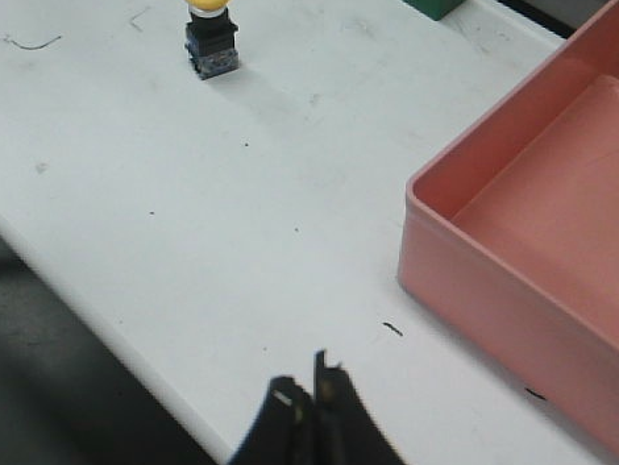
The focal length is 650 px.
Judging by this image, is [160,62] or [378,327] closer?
[378,327]

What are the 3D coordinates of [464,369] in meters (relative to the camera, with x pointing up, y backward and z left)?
(-0.089, -0.424, -0.101)

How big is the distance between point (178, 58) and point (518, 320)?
0.365 m

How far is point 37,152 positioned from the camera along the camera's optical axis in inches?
19.66

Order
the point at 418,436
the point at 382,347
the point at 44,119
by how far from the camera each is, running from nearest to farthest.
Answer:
the point at 418,436
the point at 382,347
the point at 44,119

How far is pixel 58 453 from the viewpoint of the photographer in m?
1.056

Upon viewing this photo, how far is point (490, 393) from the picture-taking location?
0.417 meters

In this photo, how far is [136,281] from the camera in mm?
444

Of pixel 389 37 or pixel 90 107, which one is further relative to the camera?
pixel 389 37

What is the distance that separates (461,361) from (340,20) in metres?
0.343

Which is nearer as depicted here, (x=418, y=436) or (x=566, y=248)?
(x=418, y=436)

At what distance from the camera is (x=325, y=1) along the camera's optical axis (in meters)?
0.622

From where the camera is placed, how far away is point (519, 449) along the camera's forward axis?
15.64 inches

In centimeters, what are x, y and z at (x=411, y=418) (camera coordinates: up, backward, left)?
(-11.6, -40.4, -6.4)

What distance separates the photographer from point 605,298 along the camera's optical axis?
454 millimetres

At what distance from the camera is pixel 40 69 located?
54.9cm

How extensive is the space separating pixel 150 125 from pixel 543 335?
1.099 ft

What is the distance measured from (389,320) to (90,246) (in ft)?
0.705

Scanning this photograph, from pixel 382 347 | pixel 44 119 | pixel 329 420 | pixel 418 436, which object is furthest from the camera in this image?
pixel 44 119

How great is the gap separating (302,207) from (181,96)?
149mm

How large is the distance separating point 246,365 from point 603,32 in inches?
14.10

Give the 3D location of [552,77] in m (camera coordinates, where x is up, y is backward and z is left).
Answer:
(0.109, -0.466, -0.171)

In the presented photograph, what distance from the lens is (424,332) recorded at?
1.433 feet
